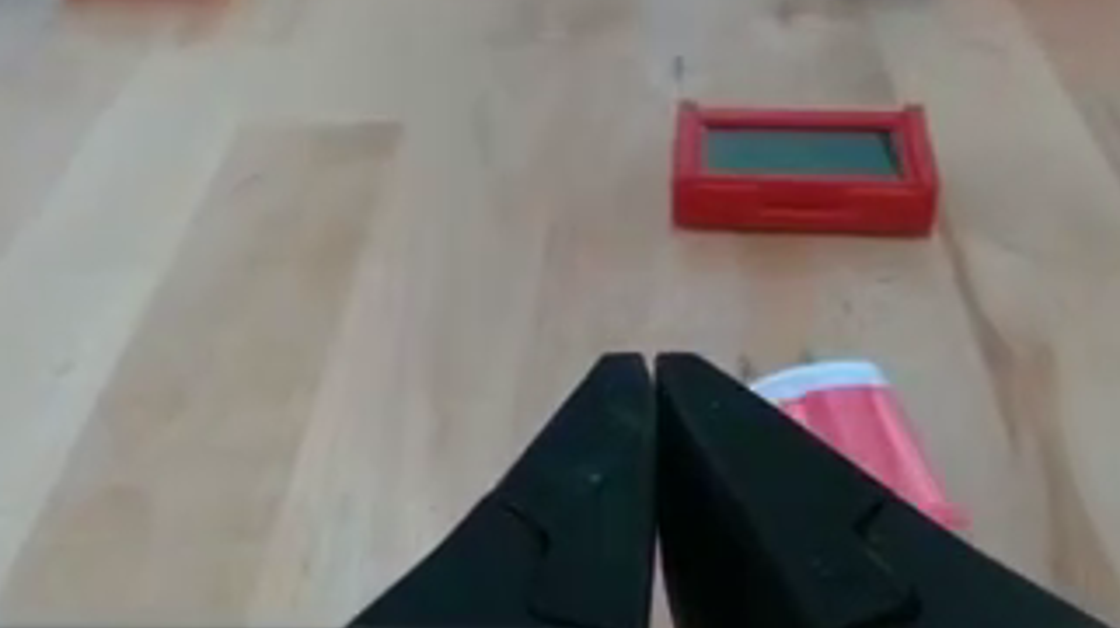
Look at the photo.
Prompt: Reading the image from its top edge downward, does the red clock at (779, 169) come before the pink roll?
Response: Yes.

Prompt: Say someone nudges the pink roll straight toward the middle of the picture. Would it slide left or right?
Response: Left.

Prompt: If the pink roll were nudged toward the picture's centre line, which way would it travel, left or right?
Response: Left.

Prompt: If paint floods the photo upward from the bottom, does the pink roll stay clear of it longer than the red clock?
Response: No.

